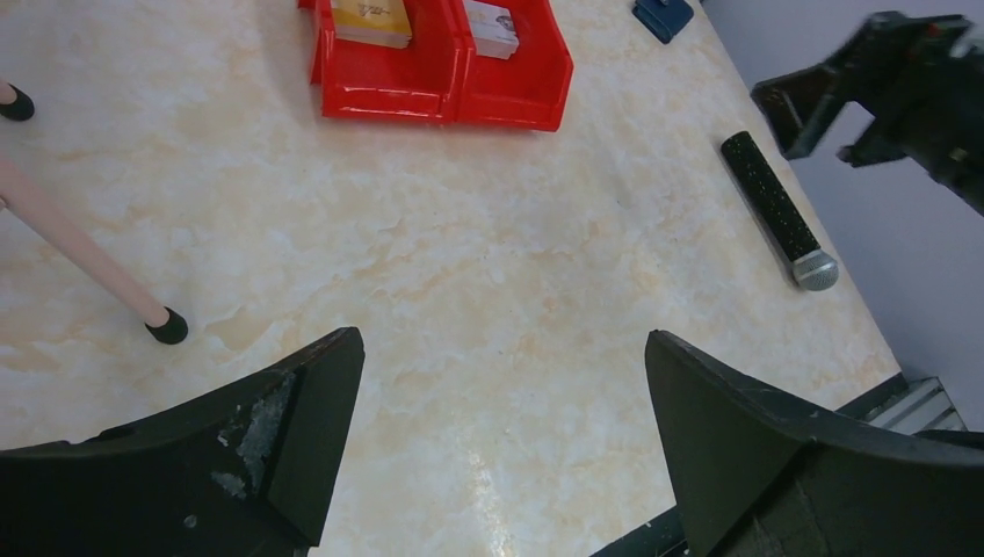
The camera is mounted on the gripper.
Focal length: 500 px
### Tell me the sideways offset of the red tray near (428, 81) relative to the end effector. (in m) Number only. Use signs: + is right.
-0.070

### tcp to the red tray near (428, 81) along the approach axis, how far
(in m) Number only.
0.375

